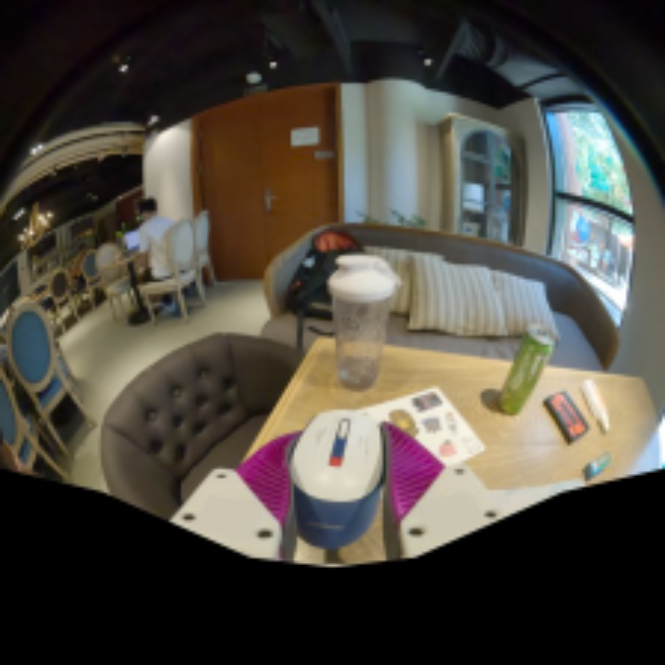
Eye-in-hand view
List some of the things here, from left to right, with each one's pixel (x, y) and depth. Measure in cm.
- blue upholstered chair: [179, 244]; 209.5 cm
- brown leather armchair: [200, 408]; 62.5 cm
- blue upholstered chair: [203, 224]; 256.6 cm
- black backpack: [307, 295]; 114.3 cm
- clear plastic shaker bottle: [363, 289]; 34.3 cm
- striped pillow: [399, 259]; 130.1 cm
- white sticker sheet: [428, 417]; 38.1 cm
- striped pillow: [449, 298]; 106.3 cm
- striped pillow: [523, 301]; 100.7 cm
- green beverage can: [535, 348]; 29.5 cm

